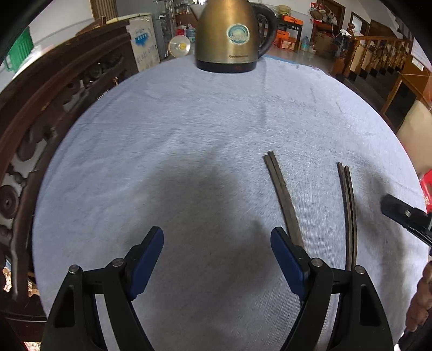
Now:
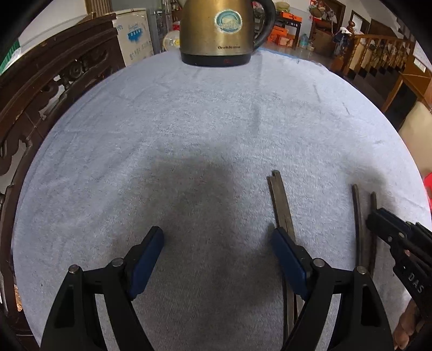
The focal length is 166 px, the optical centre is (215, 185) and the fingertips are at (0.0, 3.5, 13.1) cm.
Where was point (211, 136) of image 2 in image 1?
[229, 127]
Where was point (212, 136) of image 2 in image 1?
[230, 127]
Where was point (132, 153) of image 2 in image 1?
[169, 137]
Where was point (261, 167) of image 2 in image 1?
[268, 148]
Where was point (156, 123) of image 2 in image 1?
[185, 116]
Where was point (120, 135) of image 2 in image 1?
[154, 125]
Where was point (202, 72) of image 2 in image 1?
[216, 77]
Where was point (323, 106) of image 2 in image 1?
[318, 105]
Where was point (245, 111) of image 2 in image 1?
[254, 109]
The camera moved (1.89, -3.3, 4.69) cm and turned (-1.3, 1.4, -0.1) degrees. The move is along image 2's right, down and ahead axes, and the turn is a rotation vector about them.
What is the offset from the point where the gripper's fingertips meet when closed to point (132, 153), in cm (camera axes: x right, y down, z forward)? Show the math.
Match in image 1: (169, 137)
Lens distortion: too large to triangulate
Depth by eye: about 15.5 cm
Right of the camera: about -8.6 cm
Down from the camera: about -3.4 cm
From the fingertips = (right, down, depth) - fingertips = (-8.6, -3.4, 15.5) - (0.0, 3.5, 13.1) = (-8.6, -6.9, 2.4) cm
Between the fingers? no
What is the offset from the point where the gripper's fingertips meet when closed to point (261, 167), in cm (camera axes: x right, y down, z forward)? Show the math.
Match in image 1: (268, 148)
Lens distortion: small
Without the rotation = (268, 148) rotated by (1.3, -1.4, 0.1) degrees = (264, 144)
Disparity in y = 144 - 167 = -23 px
Pixels from centre = 144 - 185 = -41 px
Depth = (focal length * move down - pixels from centre * move ahead) / disparity = (166 * (-3.3) - (-41) * 4.69) / (-23) = (-547.8 - (-192.29)) / (-23) = -355.51 / (-23) = 15.5 cm
Right of the camera: about 4.4 cm
Down from the camera: about -1.8 cm
From the fingertips = (right, down, depth) - fingertips = (4.4, -1.8, 15.5) - (0.0, 3.5, 13.1) = (4.4, -5.3, 2.4) cm
Between the fingers? no
